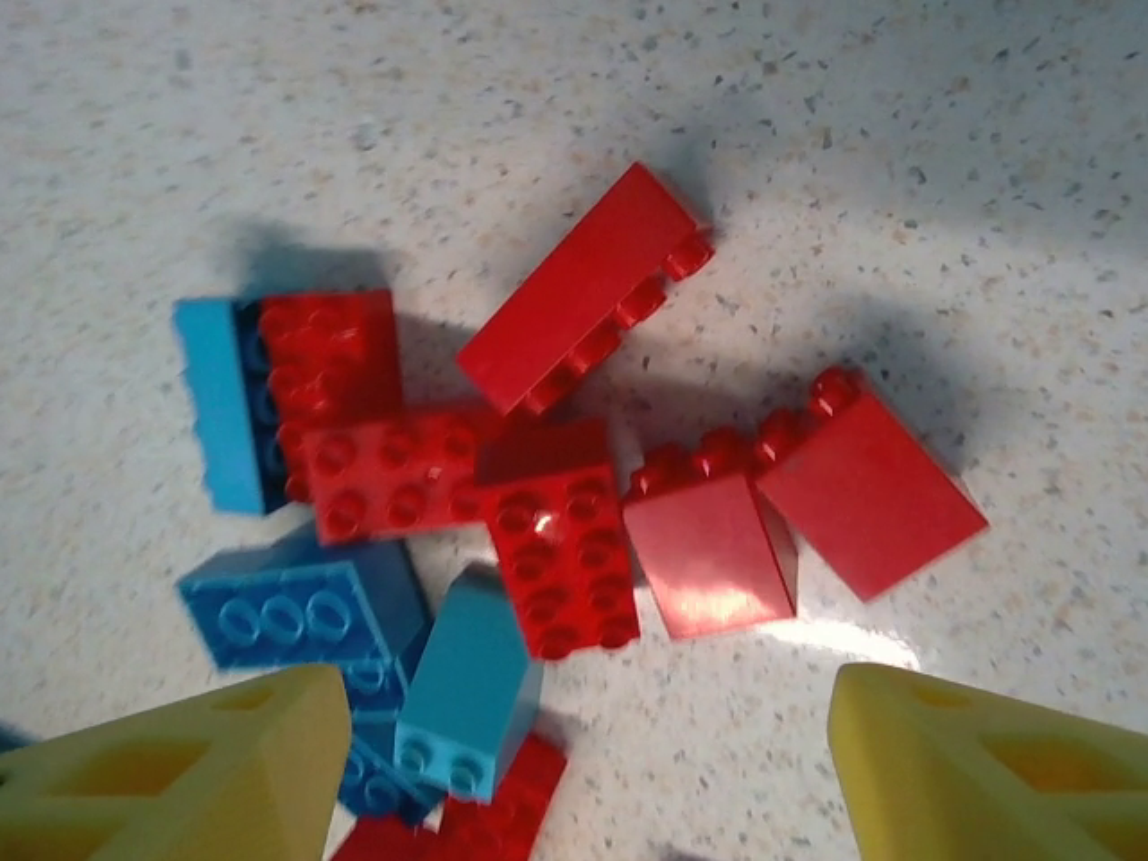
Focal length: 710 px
Query: Assuming grippers parked at each side edge of the image and the closer one picks things up, will the right gripper pick up the light blue block at pixel [237, 422]?
Result: no
Query: If a scanner swept across the photo starting from its left edge, which would it reach first, the light blue block at pixel [237, 422] or the red lego at pixel [544, 476]?
Result: the light blue block
